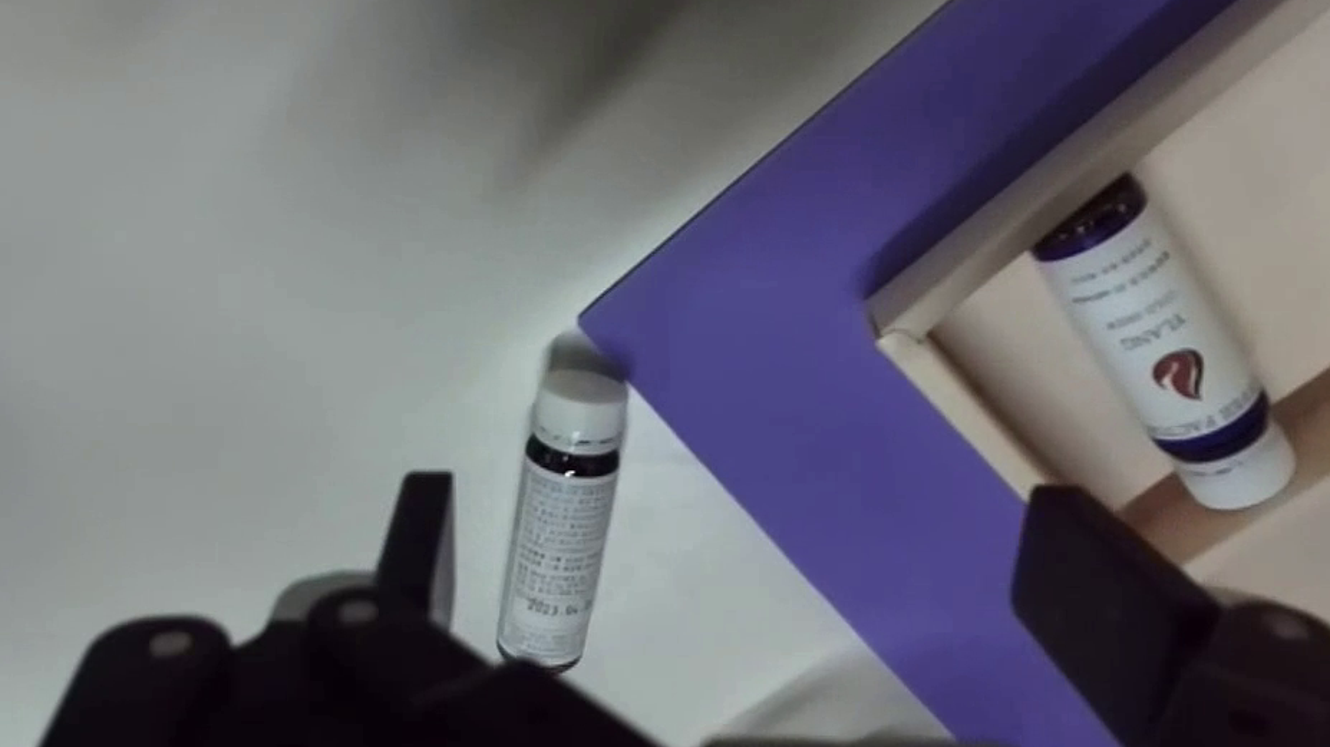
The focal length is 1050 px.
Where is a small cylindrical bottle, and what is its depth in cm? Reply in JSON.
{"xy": [580, 407], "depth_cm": 25.1}
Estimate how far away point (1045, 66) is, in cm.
22.5
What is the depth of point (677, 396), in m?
0.26
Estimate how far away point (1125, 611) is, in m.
0.13
